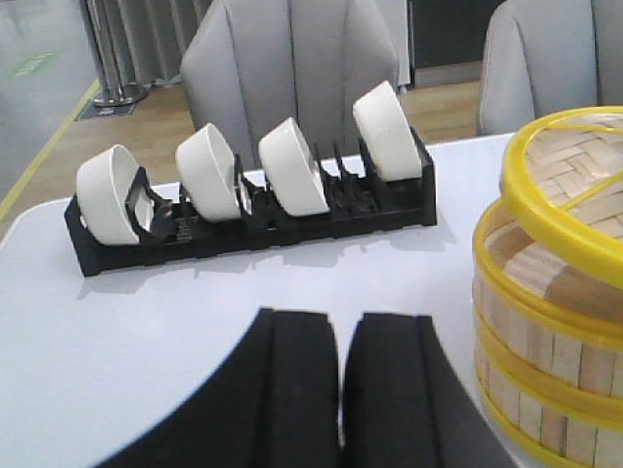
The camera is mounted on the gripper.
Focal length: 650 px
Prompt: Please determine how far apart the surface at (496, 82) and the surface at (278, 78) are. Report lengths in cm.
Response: About 67.3 centimetres apart.

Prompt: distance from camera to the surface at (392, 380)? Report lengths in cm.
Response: That's 9.4 centimetres.

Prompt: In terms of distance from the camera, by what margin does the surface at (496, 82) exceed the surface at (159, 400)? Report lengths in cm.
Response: Approximately 47.9 centimetres.

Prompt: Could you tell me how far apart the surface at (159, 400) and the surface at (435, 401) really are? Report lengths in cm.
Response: Around 50.3 centimetres, point to point.

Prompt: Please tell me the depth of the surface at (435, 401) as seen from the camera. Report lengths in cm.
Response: 9.0 centimetres or so.

